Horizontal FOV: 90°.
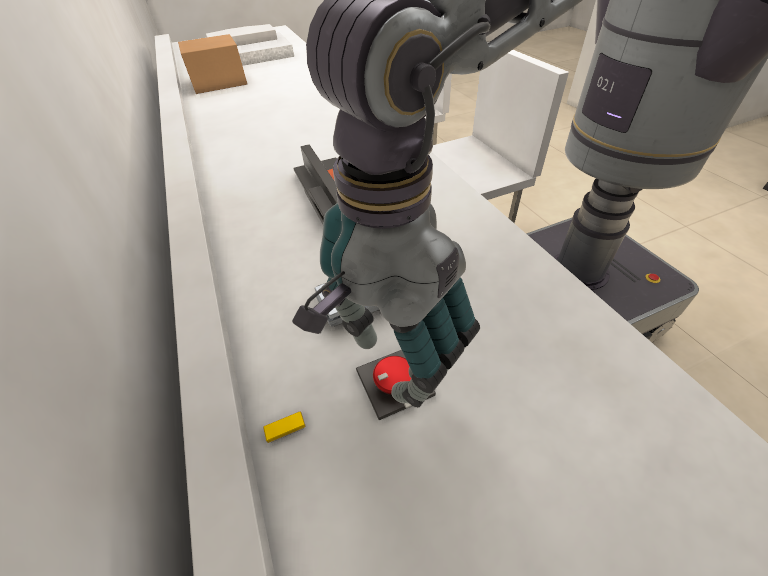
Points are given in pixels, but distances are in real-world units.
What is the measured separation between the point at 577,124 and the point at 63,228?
1.155m

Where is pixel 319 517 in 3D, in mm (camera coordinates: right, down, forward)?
(-77, 276, 462)

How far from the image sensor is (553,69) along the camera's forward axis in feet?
4.247

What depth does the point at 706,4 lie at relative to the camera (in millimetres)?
722

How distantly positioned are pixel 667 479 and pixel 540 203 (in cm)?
196.4

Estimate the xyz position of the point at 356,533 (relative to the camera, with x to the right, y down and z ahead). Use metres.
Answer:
(-0.032, 0.286, 0.449)

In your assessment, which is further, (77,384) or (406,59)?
(77,384)

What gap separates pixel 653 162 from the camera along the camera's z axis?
36.91 inches

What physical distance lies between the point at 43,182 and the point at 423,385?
56.9cm

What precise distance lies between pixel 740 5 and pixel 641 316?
0.864 meters

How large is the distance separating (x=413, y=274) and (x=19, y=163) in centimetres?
51.8

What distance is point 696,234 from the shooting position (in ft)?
6.448

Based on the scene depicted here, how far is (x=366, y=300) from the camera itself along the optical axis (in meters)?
0.363

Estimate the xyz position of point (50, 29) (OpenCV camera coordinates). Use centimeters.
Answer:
(-64.6, -50.1, 74.6)

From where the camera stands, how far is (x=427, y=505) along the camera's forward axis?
466 mm

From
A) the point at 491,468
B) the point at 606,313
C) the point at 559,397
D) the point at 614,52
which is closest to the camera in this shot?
the point at 491,468

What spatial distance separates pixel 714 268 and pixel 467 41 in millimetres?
2150

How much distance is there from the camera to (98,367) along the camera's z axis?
0.495m

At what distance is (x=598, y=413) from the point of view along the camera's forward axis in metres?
0.535

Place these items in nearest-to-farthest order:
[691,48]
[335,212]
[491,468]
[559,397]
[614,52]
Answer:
[335,212]
[491,468]
[559,397]
[691,48]
[614,52]

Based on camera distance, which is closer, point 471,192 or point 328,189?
point 328,189

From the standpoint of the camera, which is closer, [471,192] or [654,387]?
[654,387]

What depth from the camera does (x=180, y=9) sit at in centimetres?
322.0
